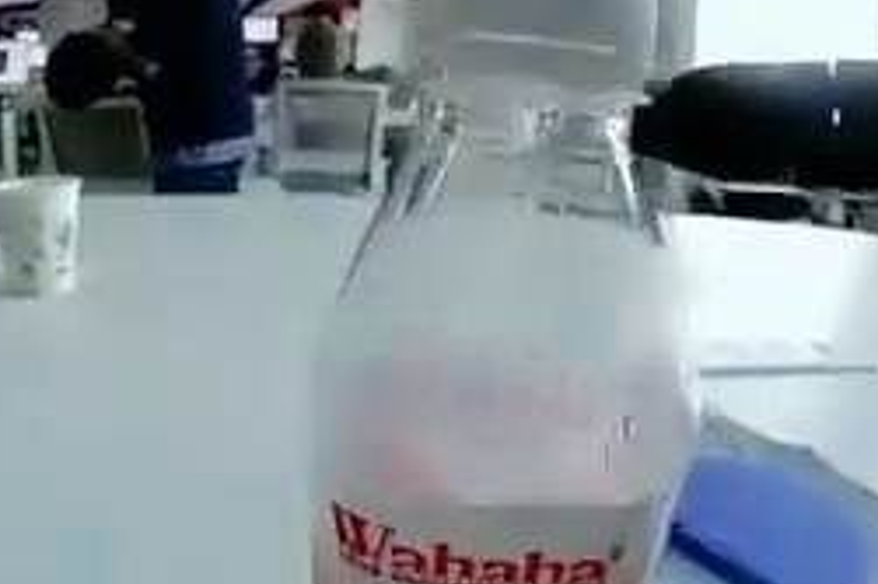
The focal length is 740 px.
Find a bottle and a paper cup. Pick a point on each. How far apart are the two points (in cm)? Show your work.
Bottle: at (501, 407), depth ≈ 8.7 cm
Paper cup: at (36, 208), depth ≈ 49.5 cm
Offset in the image plane ≈ 29.9 cm
Depth offset = 49.5 - 8.7 = 40.8 cm
Straight-line distance = sqrt(offset in the image plane^2 + depth offset^2) = sqrt(29.9^2 + 40.8^2) = 50.6 cm
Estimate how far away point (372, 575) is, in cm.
9.5
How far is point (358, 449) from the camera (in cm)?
9.3
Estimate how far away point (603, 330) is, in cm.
8.8
